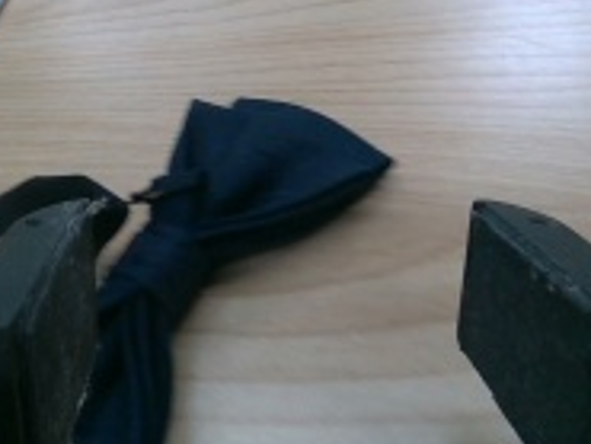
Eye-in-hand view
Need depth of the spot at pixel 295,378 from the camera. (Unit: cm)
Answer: Its depth is about 14.0 cm.
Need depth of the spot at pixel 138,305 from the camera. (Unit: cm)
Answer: Its depth is about 13.0 cm.
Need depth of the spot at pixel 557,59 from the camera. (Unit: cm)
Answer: Its depth is about 18.6 cm.
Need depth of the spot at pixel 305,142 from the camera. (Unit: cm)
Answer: Its depth is about 16.5 cm.
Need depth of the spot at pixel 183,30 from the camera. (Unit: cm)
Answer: Its depth is about 22.1 cm.
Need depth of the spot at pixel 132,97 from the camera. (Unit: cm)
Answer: Its depth is about 20.3 cm.
